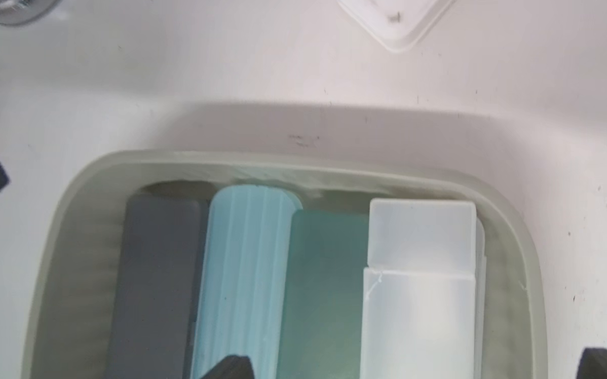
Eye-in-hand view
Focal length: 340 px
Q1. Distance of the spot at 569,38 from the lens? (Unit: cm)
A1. 21.6 centimetres

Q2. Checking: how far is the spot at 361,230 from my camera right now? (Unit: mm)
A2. 239 millimetres

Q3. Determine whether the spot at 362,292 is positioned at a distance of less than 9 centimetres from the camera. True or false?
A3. False

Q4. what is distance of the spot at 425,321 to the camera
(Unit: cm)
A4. 20.7 centimetres

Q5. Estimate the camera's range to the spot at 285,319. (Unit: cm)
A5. 25.9 centimetres

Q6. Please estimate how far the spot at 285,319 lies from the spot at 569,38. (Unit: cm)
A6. 28.9 centimetres

